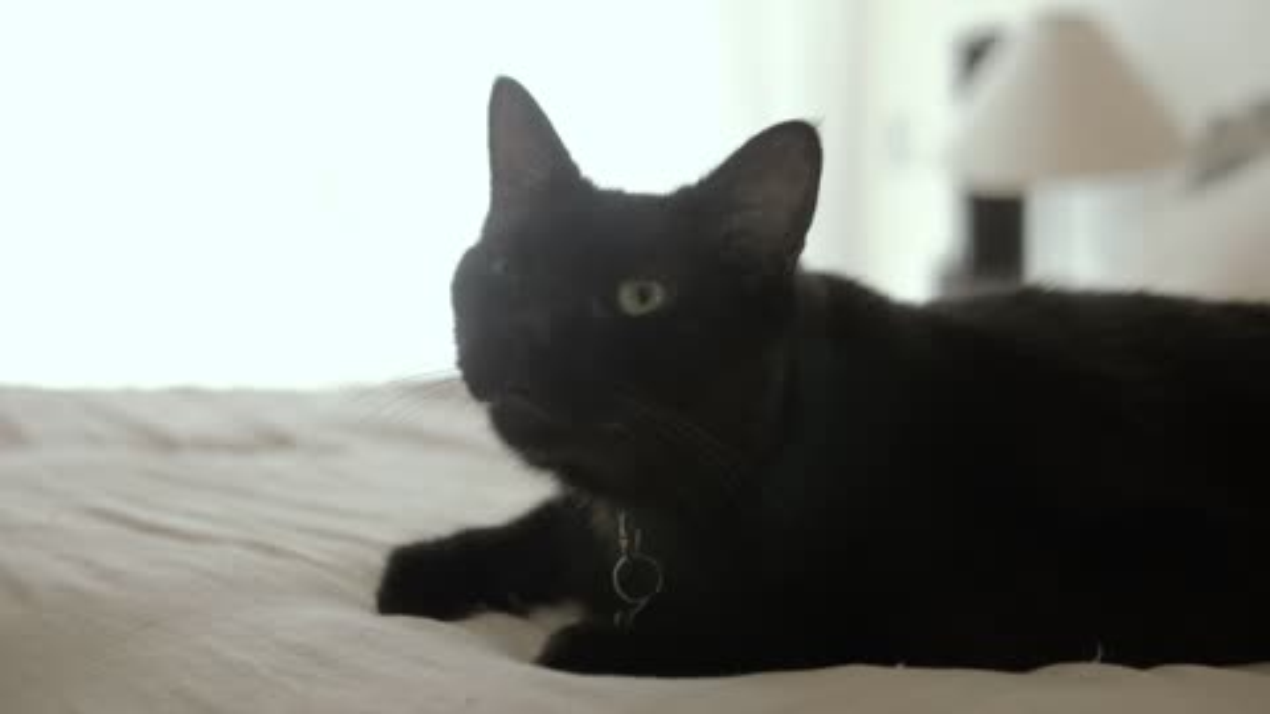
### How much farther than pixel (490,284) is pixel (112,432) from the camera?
0.42 m

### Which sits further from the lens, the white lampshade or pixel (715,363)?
the white lampshade

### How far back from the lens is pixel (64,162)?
2.66 m

